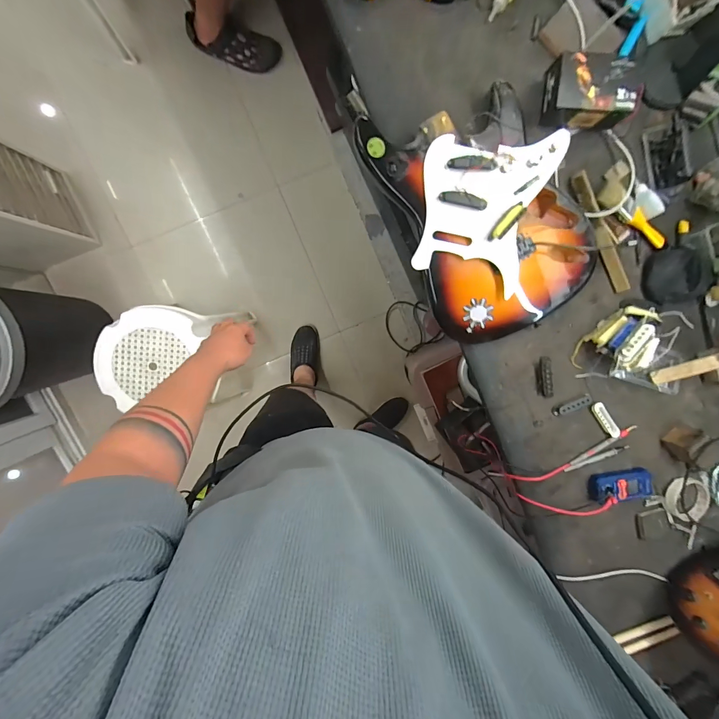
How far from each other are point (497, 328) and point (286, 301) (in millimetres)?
984

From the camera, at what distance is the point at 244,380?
1.39 meters

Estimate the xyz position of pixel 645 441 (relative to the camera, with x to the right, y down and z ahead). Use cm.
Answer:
(59.6, 17.0, 72.3)

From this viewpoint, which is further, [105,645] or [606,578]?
[606,578]

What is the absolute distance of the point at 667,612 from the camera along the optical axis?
0.73m

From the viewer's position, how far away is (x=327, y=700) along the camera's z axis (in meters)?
0.15

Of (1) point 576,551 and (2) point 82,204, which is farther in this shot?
(2) point 82,204

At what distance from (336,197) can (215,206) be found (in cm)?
46.8

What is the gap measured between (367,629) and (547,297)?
44.32 inches

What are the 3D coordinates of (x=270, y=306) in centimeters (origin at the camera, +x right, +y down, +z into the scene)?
(-36.6, -21.9, 142.8)

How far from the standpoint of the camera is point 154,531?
223mm

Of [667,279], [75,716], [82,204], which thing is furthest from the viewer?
[82,204]

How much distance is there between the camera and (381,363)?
145.6 cm

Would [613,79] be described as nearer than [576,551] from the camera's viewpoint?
Yes

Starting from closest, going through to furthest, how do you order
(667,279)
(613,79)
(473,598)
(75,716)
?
(75,716), (473,598), (613,79), (667,279)

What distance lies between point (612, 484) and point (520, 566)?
0.54 meters

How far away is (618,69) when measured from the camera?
21.37 inches

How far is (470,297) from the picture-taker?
0.62 metres

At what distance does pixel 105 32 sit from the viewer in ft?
3.76

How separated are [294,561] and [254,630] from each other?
0.04 metres

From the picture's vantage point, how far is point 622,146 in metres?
0.61

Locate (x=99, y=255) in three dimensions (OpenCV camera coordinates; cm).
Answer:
(-96.9, -38.9, 129.7)

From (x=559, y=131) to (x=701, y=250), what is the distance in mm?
349
